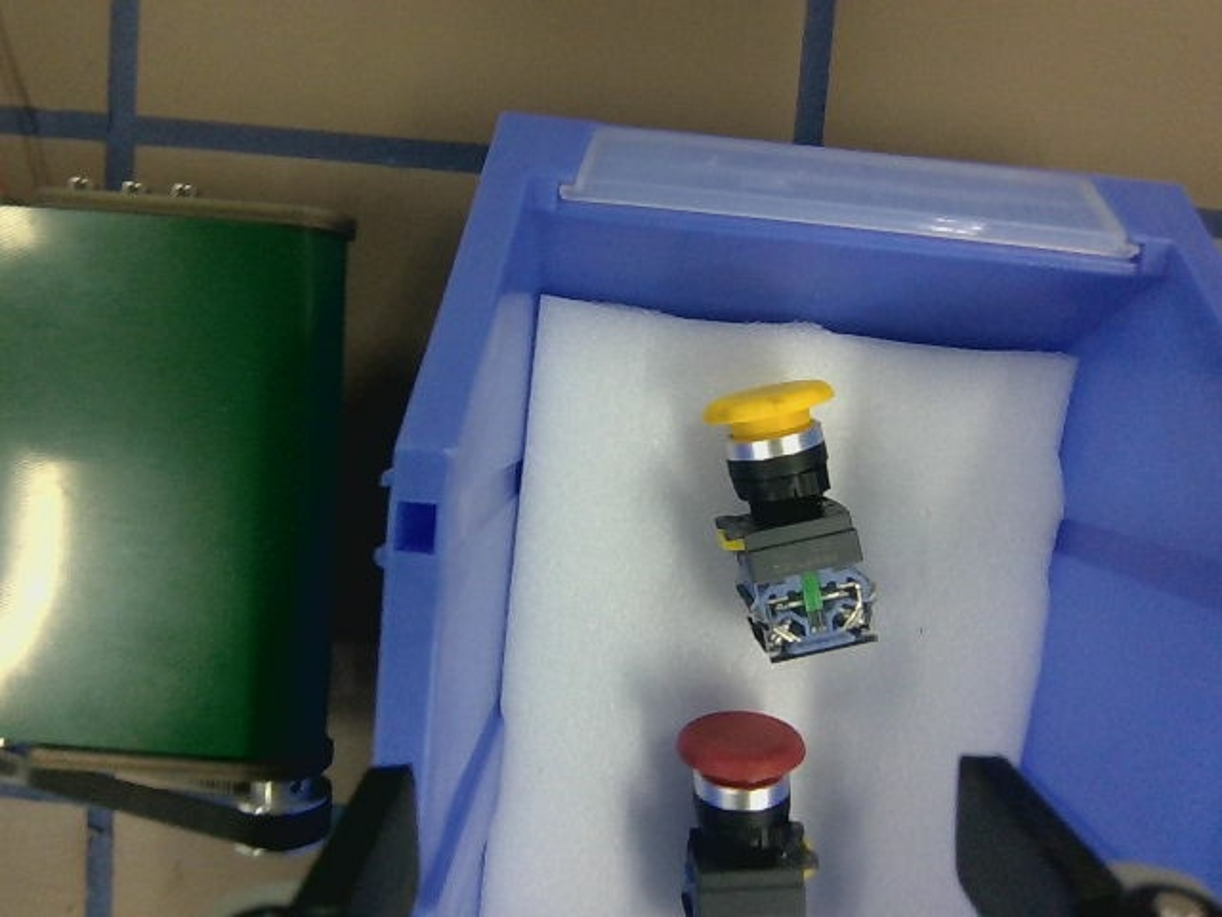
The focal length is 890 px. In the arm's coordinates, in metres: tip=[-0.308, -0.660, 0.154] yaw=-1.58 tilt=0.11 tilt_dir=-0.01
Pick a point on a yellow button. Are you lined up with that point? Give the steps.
Yellow button: pixel (766, 411)
Where the gripper would land: (653, 634)
Error right in the picture ≈ 0.032 m
Error up in the picture ≈ 0.070 m
Picture right, in the arm's axes = (cos(yaw), sin(yaw)) = (cos(-1.58), sin(-1.58)) = (-0.009, -1.000)
Picture up, in the arm's axes = (-sin(yaw), cos(yaw)) = (1.000, -0.009)
Move = error right × picture right + error up × picture up = 0.032 × (-0.009, -1.000) + 0.070 × (1.000, -0.009) = (0.070, -0.033) m
Goal = tip + move = (-0.308, -0.660) + (0.070, -0.033) = (-0.238, -0.693) m
Distance to move = √(0.070² + (-0.033)²) = 0.077 m
Lined up (within 0.02 m)? 0.077 ≥ 0.02, so no
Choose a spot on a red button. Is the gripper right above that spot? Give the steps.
Red button: pixel (745, 749)
Where the gripper would land: (653, 634)
Error right in the picture ≈ 0.025 m
Error up in the picture ≈ -0.029 m
Picture right, in the arm's axes = (cos(yaw), sin(yaw)) = (cos(-1.58), sin(-1.58)) = (-0.009, -1.000)
Picture up, in the arm's axes = (-sin(yaw), cos(yaw)) = (1.000, -0.009)
Move = error right × picture right + error up × picture up = 0.025 × (-0.009, -1.000) + (-0.029) × (1.000, -0.009) = (-0.029, -0.025) m
Goal = tip + move = (-0.308, -0.660) + (-0.029, -0.025) = (-0.337, -0.685) m
Distance to move = √((-0.029)² + (-0.025)²) = 0.038 m
Lined up (within 0.02 m)? 0.038 ≥ 0.02, so no
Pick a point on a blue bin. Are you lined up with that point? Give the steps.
Blue bin: pixel (1127, 715)
Where the gripper would land: (653, 634)
Error right in the picture ≈ 0.127 m
Error up in the picture ≈ -0.016 m
Picture right, in the arm's axes = (cos(yaw), sin(yaw)) = (cos(-1.58), sin(-1.58)) = (-0.009, -1.000)
Picture up, in the arm's axes = (-sin(yaw), cos(yaw)) = (1.000, -0.009)
Move = error right × picture right + error up × picture up = 0.127 × (-0.009, -1.000) + (-0.016) × (1.000, -0.009) = (-0.017, -0.127) m
Goal = tip + move = (-0.308, -0.660) + (-0.017, -0.127) = (-0.325, -0.787) m
Distance to move = √((-0.017)² + (-0.127)²) = 0.128 m
Lined up (within 0.02 m)? 0.128 ≥ 0.02, so no
